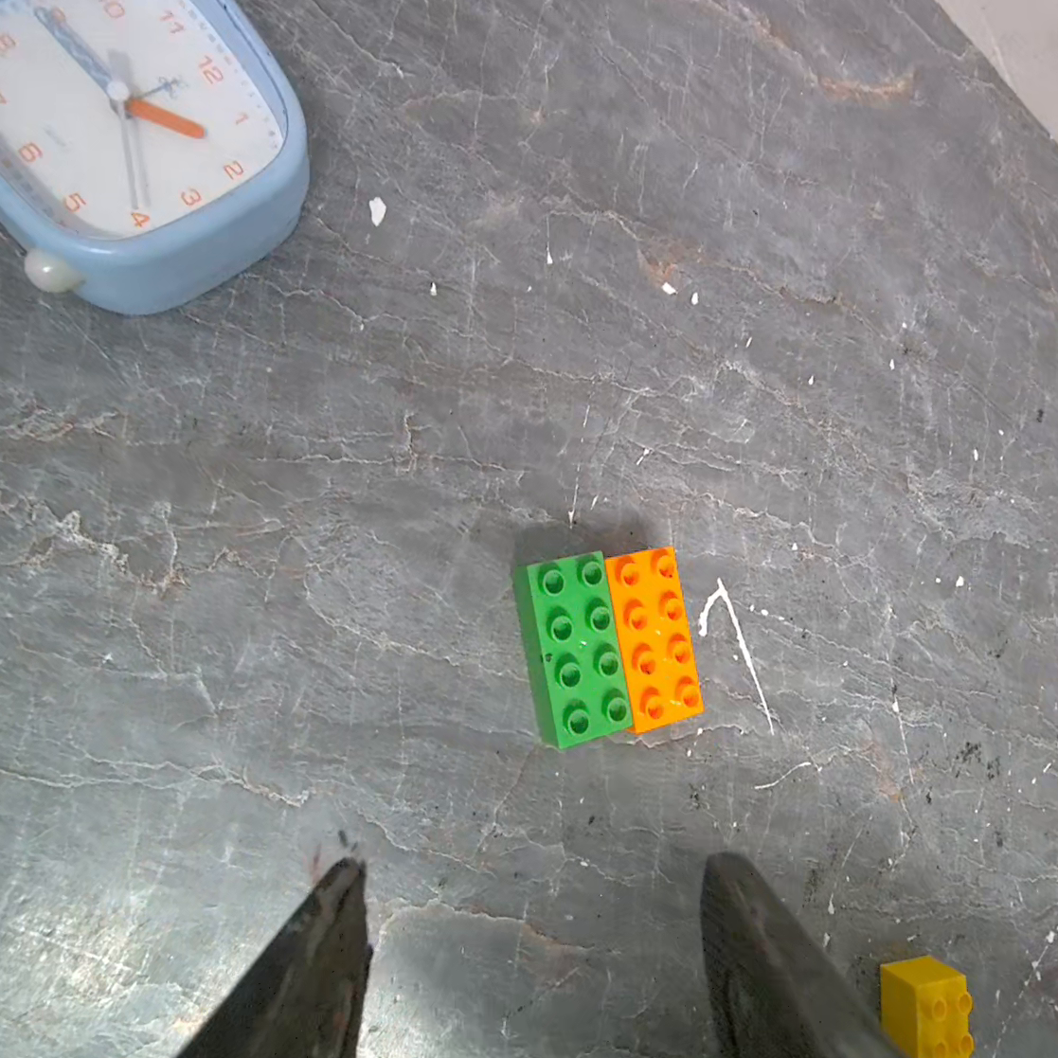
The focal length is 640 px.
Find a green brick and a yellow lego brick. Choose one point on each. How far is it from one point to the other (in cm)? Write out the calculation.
Green brick: at (564, 594), depth ≈ 23.6 cm
Yellow lego brick: at (923, 988), depth ≈ 27.8 cm
Difference across the image ≈ 22.9 cm
Depth difference = 27.8 - 23.6 = 4.2 cm
Distance = √(difference across the image² + depth difference²) = √(22.9² + 4.2²) = 23.3 cm
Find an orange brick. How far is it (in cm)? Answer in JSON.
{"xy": [646, 574], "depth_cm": 24.9}
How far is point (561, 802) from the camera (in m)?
0.248
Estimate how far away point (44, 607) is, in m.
0.196
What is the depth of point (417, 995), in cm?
22.3
